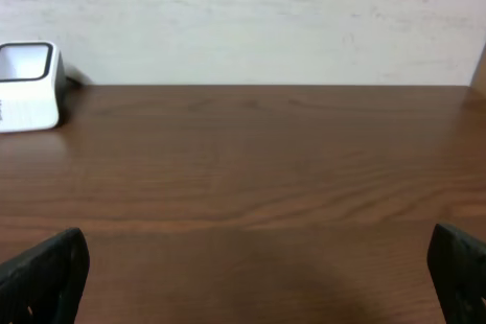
**Question:** distance gripper fingertips→the small white scanner? [inches] Reply in plain English.
**Answer:** Approximately 17.6 inches.

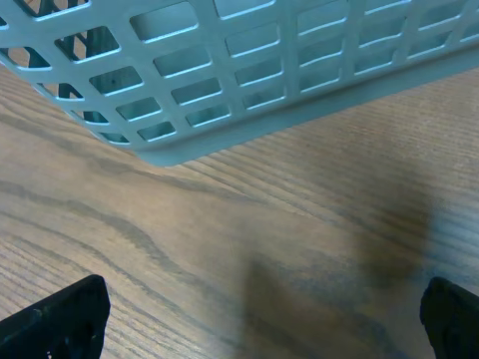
**Question:** distance gripper fingertips→the basket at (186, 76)? [inches] Reply in plain English.
**Answer:** Approximately 4.5 inches.

